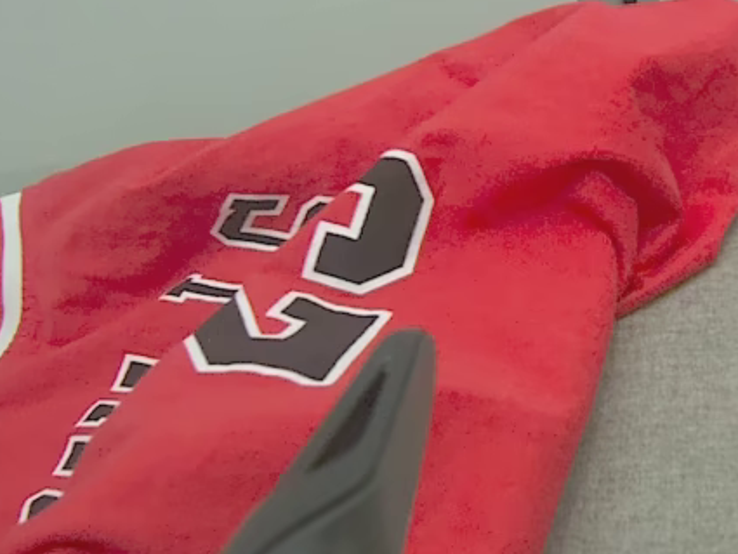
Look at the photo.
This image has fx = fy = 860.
(1) Distance from the surface at (233,28) to the surface at (61,402)?
Solution: Approx. 21.3 in
(2) Can you tell if the surface at (735,490) is closer to the camera than the surface at (139,118)? (yes/no)
Solution: Yes
(3) Is the surface at (99,197) nearer than 20 in to the camera or not? (yes/no)
Solution: Yes
(4) which of the surface at (233,28) and the surface at (61,402) does the camera see from farther away
Solution: The surface at (233,28)
(5) Work out how far the surface at (139,118) is from the surface at (186,157).
Solution: Approx. 22.8 in
(6) I want to know how far the surface at (186,157) is from the camera.
Solution: Approx. 12.1 in
(7) Estimate the distance from the camera to the surface at (106,37).
Solution: Approx. 32.3 in
